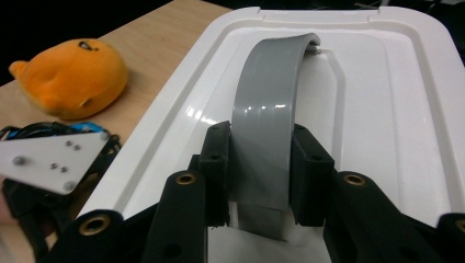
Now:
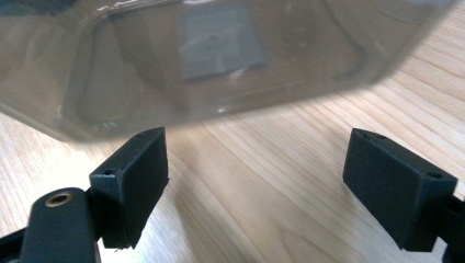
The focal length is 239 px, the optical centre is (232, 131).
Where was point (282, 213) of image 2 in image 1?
out of view
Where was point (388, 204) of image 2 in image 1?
on the gripper
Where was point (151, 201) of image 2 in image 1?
on the gripper
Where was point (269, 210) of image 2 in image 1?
out of view
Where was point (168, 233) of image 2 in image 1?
out of view
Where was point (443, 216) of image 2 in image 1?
on the gripper
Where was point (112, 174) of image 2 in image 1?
on the gripper
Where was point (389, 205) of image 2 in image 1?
on the gripper
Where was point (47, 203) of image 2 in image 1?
on the gripper
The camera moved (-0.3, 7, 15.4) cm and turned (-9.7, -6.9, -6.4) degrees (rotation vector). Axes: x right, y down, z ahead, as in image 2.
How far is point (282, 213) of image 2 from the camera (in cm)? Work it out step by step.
In image 1: out of view, so can't triangulate
Depth by eye ≈ 10.1 cm
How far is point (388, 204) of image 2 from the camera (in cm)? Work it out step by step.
In image 1: it moves with the camera, so can't triangulate
Depth by eye ≈ 7.1 cm
